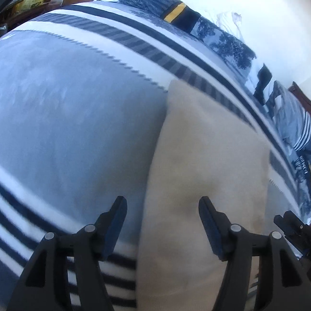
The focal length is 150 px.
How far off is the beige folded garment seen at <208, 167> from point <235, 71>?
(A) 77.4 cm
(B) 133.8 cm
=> A
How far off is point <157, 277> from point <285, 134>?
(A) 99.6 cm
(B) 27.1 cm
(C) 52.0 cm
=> A
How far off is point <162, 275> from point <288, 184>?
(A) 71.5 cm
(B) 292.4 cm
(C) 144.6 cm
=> A
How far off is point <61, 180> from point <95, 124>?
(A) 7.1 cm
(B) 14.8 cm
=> A
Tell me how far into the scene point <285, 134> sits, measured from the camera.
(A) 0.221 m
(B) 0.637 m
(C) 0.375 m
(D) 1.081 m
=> B
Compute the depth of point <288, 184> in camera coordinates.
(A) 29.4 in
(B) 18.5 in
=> B
